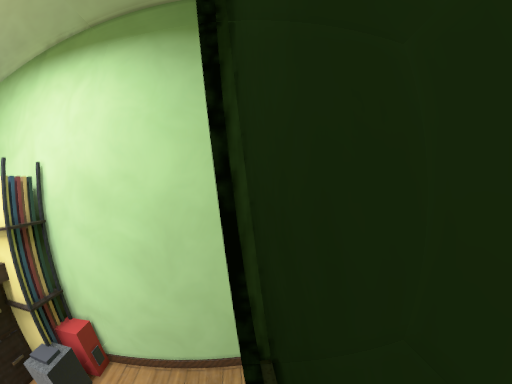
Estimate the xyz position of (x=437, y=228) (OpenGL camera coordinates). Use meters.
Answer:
(0.075, -0.015, -0.067)

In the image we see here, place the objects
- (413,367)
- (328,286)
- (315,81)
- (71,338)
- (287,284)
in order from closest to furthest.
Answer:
(413,367), (315,81), (328,286), (287,284), (71,338)

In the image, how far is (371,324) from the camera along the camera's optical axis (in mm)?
116

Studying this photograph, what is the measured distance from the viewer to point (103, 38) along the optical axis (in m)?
1.068

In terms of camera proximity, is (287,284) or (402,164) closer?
(402,164)

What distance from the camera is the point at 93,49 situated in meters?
1.063

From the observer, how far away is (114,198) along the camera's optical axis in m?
1.123

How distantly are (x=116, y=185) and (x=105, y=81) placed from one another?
2.375 feet

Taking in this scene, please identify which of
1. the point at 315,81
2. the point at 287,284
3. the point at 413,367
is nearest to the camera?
the point at 413,367

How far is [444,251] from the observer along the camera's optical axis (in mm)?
63

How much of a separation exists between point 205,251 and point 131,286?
1.864 feet

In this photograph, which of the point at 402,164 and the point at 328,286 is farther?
the point at 328,286

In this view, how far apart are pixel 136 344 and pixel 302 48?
1817 mm

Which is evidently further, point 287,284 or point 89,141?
point 89,141

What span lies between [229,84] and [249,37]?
787 millimetres

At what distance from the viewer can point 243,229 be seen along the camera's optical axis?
1209 millimetres

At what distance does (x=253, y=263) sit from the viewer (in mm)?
1219

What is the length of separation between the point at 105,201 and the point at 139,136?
450 millimetres

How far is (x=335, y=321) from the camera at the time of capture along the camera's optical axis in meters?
0.178

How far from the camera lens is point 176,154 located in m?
1.161

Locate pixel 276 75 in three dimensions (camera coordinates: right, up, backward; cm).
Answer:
(2.9, 16.6, -28.1)

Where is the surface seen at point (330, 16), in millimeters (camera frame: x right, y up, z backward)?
(52, 123, -112)

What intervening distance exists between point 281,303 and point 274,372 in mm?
1085
